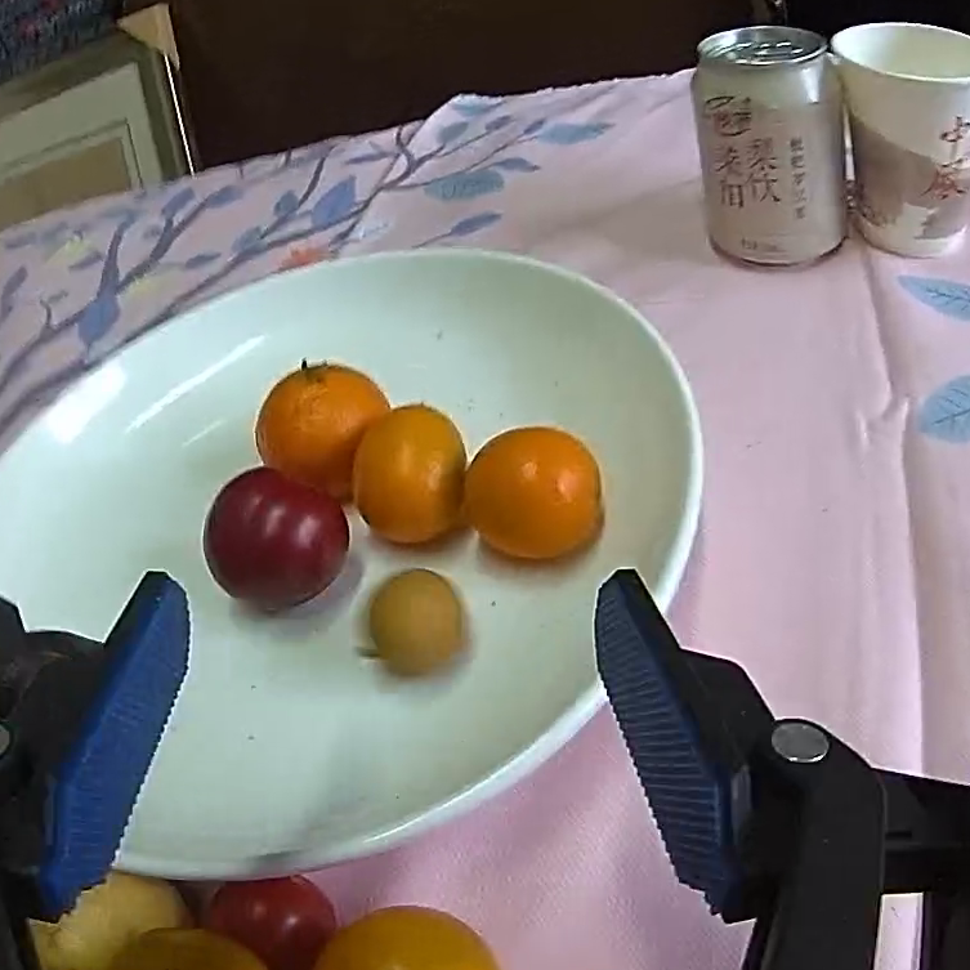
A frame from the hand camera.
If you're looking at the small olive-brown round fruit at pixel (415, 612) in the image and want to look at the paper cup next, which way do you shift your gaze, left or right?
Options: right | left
right
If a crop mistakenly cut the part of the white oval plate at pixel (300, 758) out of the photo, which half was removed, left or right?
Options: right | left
left
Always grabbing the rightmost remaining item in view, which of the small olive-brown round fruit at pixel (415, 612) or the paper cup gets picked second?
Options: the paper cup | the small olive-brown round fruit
the small olive-brown round fruit
